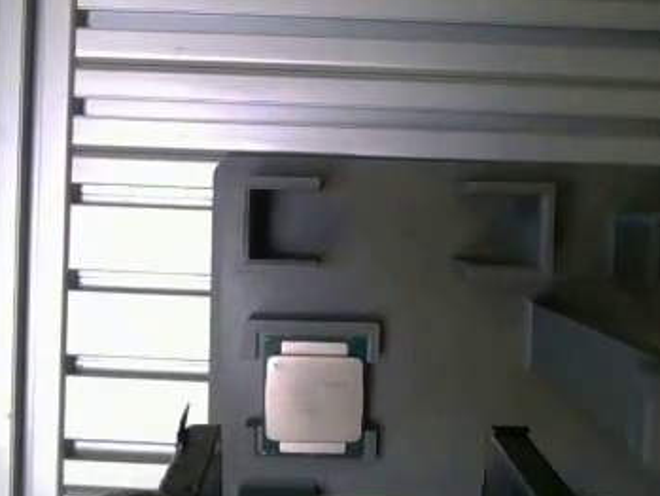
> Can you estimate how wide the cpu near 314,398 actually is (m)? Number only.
0.043
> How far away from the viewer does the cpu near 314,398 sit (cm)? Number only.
32.2
